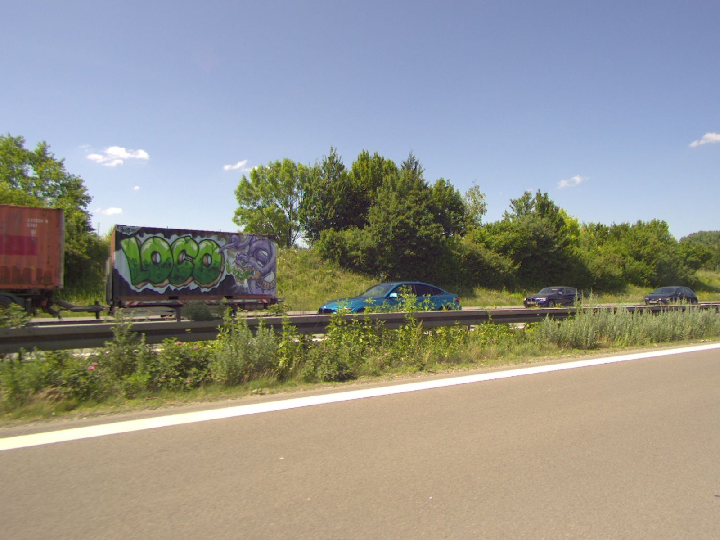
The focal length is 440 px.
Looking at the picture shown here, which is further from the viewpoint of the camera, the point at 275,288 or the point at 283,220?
the point at 283,220

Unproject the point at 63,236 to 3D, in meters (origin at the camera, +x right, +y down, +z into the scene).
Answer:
(-9.83, -1.08, 14.32)

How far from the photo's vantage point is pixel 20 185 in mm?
28689

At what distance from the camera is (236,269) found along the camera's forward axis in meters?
17.6

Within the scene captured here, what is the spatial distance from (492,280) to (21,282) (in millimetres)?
37634

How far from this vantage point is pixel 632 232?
5938 cm

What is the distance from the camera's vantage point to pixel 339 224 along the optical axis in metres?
41.4

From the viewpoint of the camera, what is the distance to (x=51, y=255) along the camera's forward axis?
14.1m

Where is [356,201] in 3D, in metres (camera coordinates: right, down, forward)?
(-0.42, -7.22, 48.46)

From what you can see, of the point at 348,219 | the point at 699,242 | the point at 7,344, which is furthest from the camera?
the point at 699,242

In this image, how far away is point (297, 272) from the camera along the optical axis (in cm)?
1899

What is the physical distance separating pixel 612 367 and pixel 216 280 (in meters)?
13.6

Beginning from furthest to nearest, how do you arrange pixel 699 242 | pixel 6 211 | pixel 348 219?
1. pixel 699 242
2. pixel 348 219
3. pixel 6 211

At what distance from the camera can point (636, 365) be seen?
25.2 ft

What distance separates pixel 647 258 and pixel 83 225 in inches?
2493

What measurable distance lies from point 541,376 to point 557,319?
4.90m

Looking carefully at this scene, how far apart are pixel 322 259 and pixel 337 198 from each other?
628 cm

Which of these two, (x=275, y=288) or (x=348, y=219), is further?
(x=348, y=219)

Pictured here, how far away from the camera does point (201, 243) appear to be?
55.4ft

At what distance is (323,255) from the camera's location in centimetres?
3666

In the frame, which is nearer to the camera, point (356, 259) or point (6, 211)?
point (6, 211)

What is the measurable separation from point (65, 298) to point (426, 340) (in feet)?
41.2

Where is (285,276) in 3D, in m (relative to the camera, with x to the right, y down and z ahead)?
(-3.17, 0.24, 18.69)
